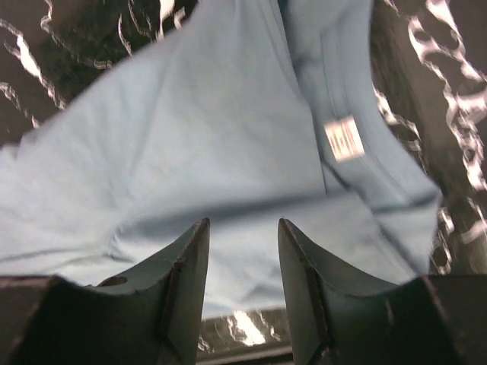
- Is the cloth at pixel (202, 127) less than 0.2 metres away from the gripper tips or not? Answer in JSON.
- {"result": true}
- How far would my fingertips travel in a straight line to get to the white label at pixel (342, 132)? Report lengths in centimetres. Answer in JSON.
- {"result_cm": 10.6}
